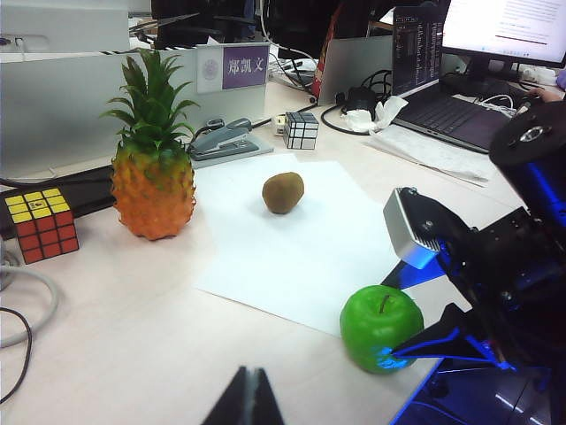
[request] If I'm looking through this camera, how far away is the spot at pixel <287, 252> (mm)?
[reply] About 534 millimeters.
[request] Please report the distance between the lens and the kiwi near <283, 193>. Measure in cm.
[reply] About 58.6 centimeters.
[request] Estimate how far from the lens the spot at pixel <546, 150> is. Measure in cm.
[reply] About 25.9 centimeters.
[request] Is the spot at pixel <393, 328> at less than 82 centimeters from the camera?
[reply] Yes.
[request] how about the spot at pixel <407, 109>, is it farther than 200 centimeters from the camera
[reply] No.
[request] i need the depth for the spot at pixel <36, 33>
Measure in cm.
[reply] About 65.9 centimeters.
